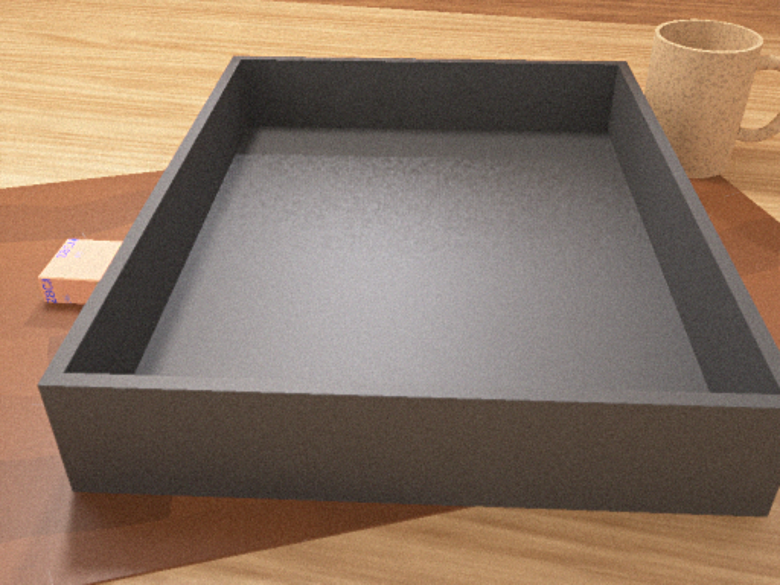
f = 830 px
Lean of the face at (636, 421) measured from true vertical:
0 deg
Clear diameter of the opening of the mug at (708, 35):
0.068 m
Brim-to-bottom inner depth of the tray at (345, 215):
0.056 m
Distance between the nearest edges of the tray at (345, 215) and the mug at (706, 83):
0.010 m
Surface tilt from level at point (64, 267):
0 deg
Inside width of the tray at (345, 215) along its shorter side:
0.292 m
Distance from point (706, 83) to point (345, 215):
0.267 m
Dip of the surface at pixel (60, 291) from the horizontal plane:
90 deg
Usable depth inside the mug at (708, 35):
0.093 m
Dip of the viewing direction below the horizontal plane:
35 deg
